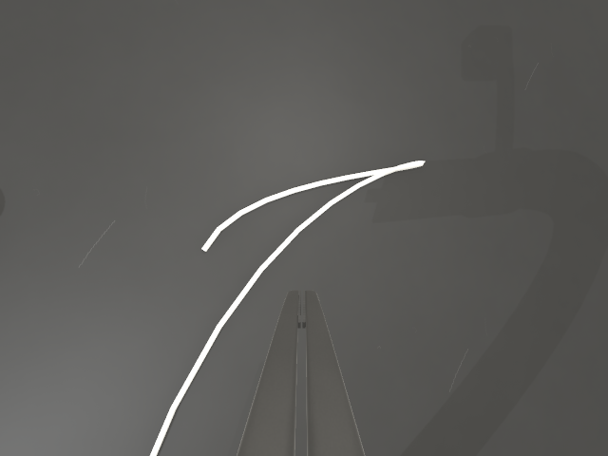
Q1. Is the surface at (65, 208) leftwards compared to the claw?
A1. yes

Q2. Robot, how far are your fingertips from the surface at (234, 92)? Tell me briefly.
A2. Estimated at 8.3 in.

Q3. Hey, is the surface at (63, 79) within 20 in of your fingertips right now?
A3. yes

